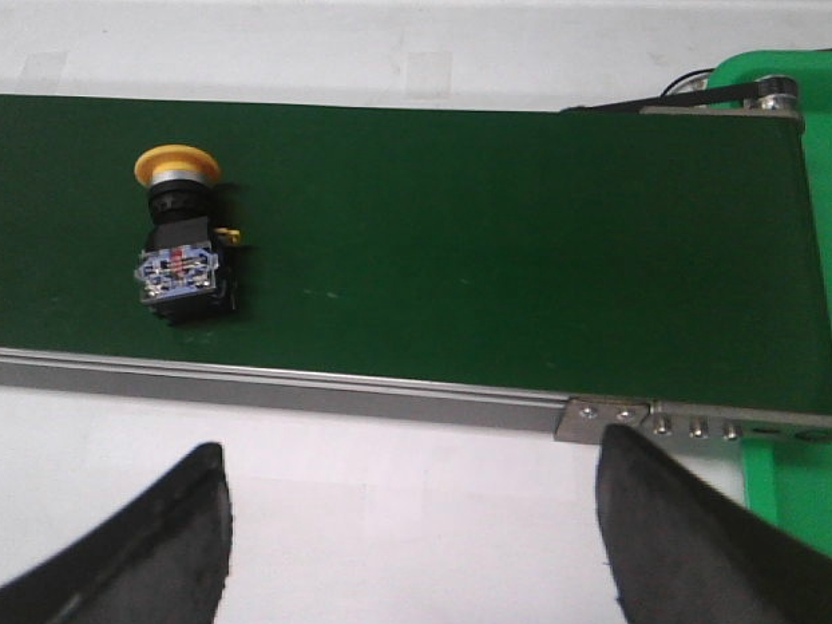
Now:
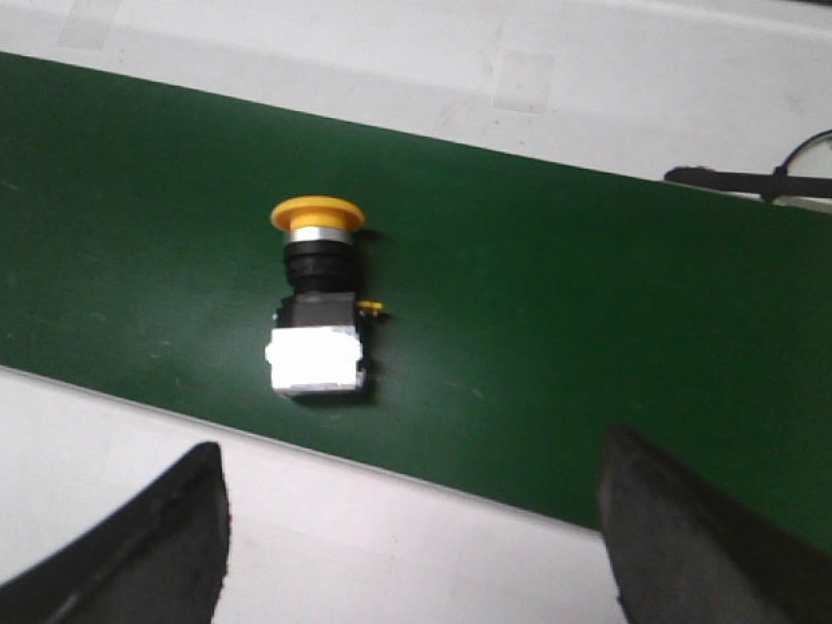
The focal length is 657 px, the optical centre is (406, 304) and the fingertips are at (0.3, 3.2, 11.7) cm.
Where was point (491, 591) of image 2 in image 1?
[457, 498]
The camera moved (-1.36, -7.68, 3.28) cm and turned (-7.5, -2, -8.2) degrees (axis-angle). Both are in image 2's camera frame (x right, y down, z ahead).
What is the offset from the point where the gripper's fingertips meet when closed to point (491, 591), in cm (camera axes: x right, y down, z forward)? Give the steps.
In image 1: (457, 498)
Lens distortion: small
Corrected for the turn = (457, 498) rotated by (7.5, 2, 8.2) degrees = (457, 415)
Shift in y = 415 − 591 = -176 px
Pixels from centre = 415 − 304 = 111 px
Depth = (focal length × move down − pixels from centre × move ahead) ÷ shift = (657 × (-7.68) − 111 × 3.28) ÷ (-176) = (-5045.76 − 364.08) ÷ (-176) = -5409.84 ÷ (-176) = 30.7 cm
Right of the camera = (x − centre x) × depth ÷ focal length = (491 − 406) × 30.7 ÷ 657 = 4.0 cm
Down from the camera = (y − centre y) × depth ÷ focal length = (591 − 304) × 30.7 ÷ 657 = 13.4 cm
From the fingertips = (right, down, depth) − fingertips = (4.0, 13.4, 30.7) − (0.3, 3.2, 11.7) = (3.7, 10.2, 19.0) cm
Between the fingers? no
